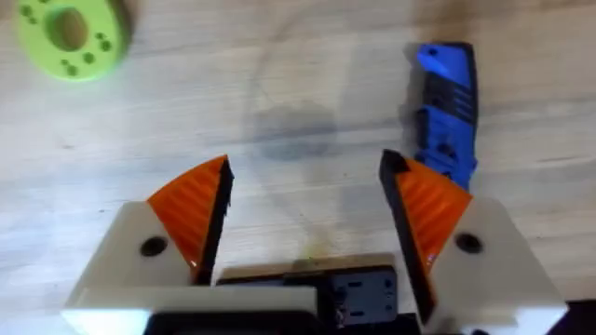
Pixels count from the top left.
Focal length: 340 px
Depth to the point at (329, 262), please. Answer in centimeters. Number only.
36.5
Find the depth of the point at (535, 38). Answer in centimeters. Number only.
30.5
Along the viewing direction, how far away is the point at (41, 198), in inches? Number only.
14.0
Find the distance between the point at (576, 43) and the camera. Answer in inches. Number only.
12.0
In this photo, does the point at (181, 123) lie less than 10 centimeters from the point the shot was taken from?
No
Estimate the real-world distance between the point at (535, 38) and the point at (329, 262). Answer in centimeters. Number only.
29.0
